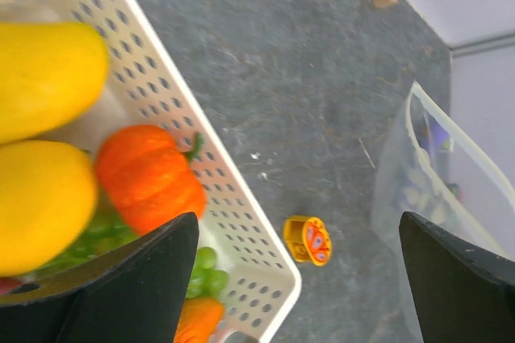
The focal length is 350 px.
If this camera image were flipped horizontally twice, which side of the orange pumpkin would the yellow mango be on: left or right?
A) right
B) left
B
If you reflected this image in a mirror held along its side edge, would the reflection show the orange pumpkin to the left or right of the yellow mango?
A) right
B) left
B
Would a line sliding down from the top of the photo reach the yellow mango before the orange pumpkin?
A) yes
B) no
A
